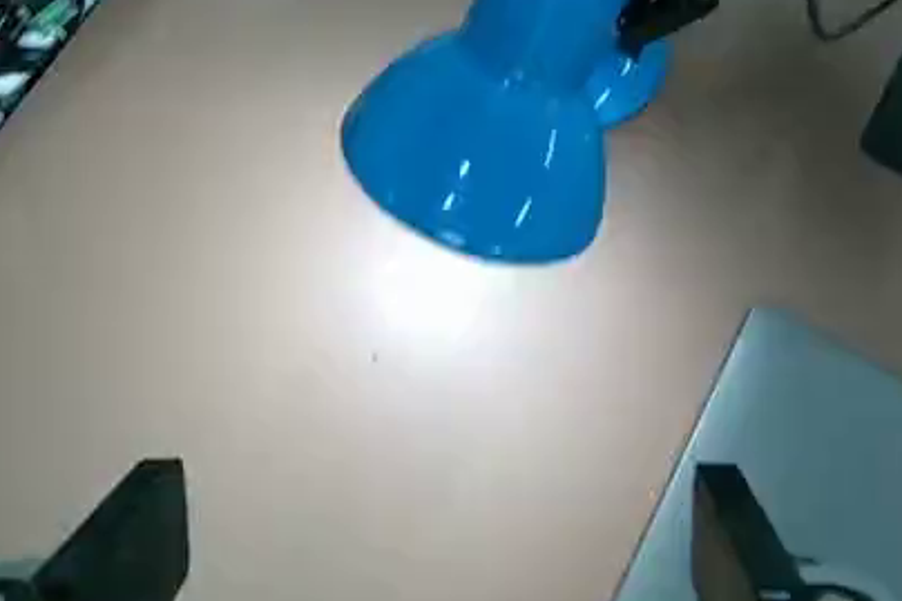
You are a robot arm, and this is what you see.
Give the sideways, vertical and forward/back distances from the fingertips to the blue lampshade at (499,117).
=> 0.3 in to the right, 2.3 in up and 6.8 in forward
